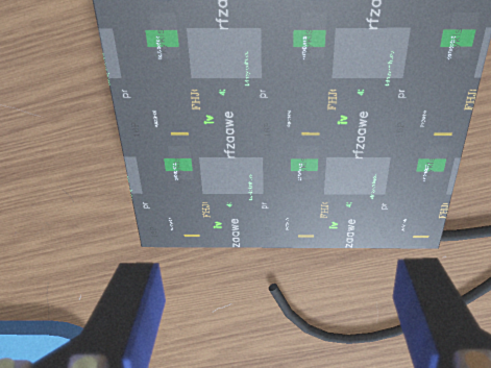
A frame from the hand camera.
The box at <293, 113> lies ahead of the gripper tips, along the gripper axis, by 11.0 centimeters.
Relative to the end effector, the spot at <416, 148> falls on the right.
The end effector reaches the spot at <14, 346> with its fingertips after moving 19.1 centimeters left, 20.2 centimeters down and 15.1 centimeters forward.
Measured sideways from the fingers, the position of the box is 0.8 centimeters right.
